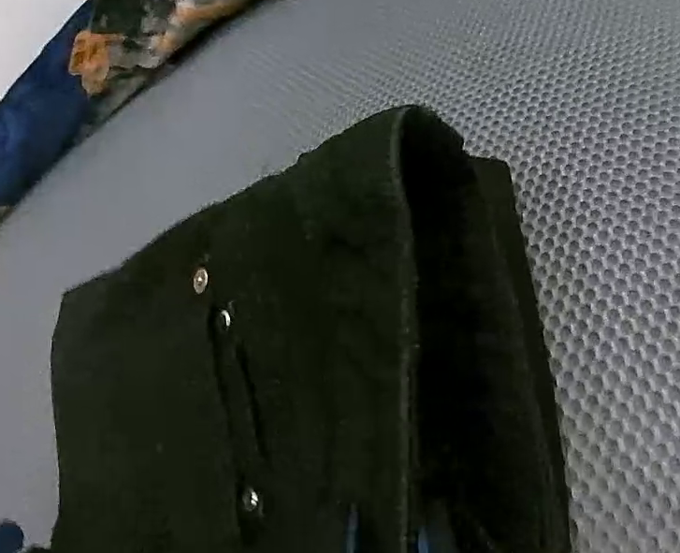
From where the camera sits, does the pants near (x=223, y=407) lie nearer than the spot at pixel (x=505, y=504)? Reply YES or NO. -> NO
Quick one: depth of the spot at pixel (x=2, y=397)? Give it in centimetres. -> approximately 41.8 cm
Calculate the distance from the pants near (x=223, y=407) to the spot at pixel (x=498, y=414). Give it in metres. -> approximately 0.090 m
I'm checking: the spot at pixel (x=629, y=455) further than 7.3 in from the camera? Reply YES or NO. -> NO
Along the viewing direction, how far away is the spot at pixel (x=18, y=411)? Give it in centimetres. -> approximately 38.4 cm
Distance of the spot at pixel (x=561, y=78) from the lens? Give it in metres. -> approximately 0.232 m
